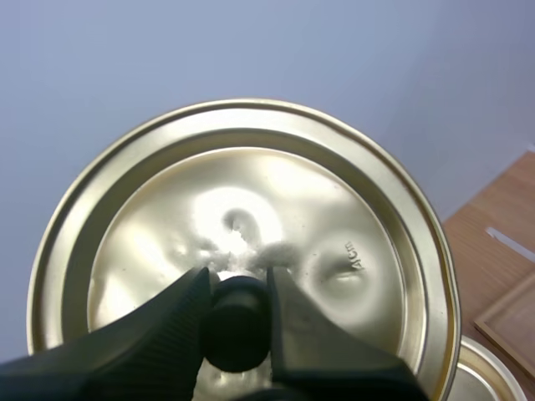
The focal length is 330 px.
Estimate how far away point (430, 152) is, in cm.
44.4
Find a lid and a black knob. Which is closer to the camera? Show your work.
Lid: at (232, 187), depth ~ 14.9 cm
Black knob: at (236, 326), depth ~ 10.4 cm
Compare the depths: 10.4 < 14.9
Answer: black knob
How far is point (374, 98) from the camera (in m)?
0.355
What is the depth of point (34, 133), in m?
0.260
